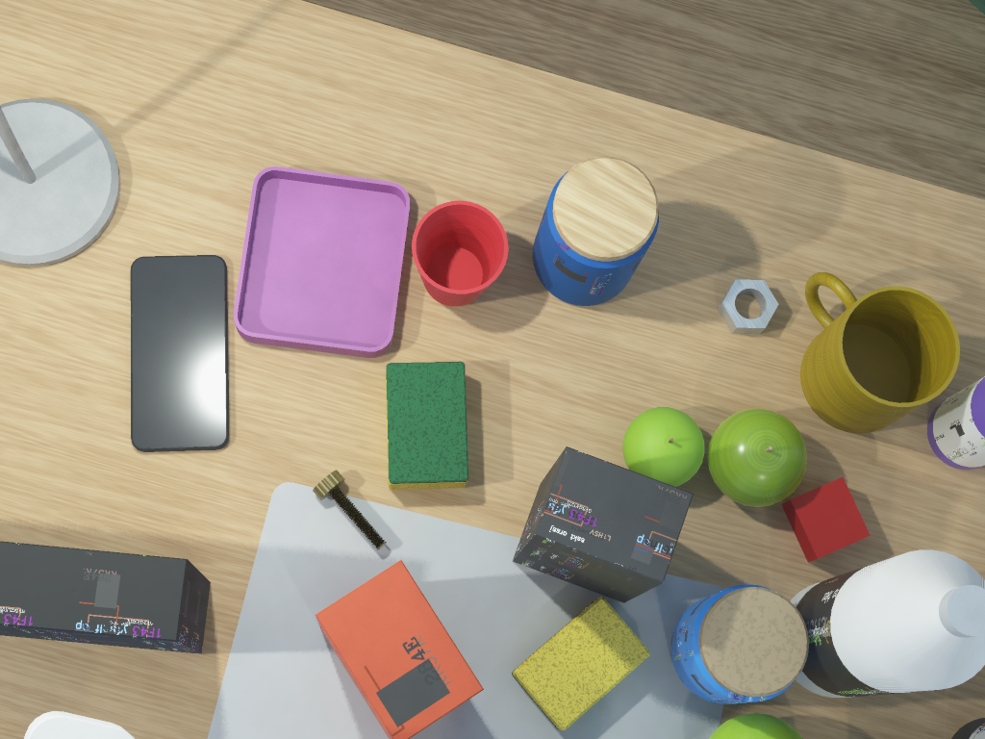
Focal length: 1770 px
please estimate depth for the tray at [321, 262]
Use metres. Round it.

1.4 meters

Find the depth of the phone at [179, 353]. Use metres. Round it.

1.3 meters

Guess how far the sponge at [581, 663] is from the lens. Use metres. Round it.

1.3 meters

